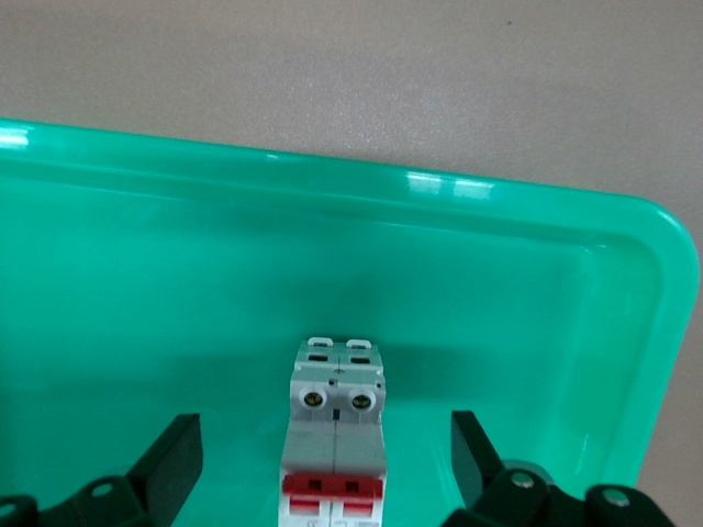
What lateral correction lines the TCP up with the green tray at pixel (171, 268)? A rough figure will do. 69 mm to the left.
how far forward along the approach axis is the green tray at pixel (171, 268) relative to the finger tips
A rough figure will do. ~31 mm.
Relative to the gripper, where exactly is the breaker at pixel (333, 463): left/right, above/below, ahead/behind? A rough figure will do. 4 mm to the right, 2 mm down, 26 mm back.
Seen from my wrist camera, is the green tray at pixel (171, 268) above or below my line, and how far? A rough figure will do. 55 mm up.
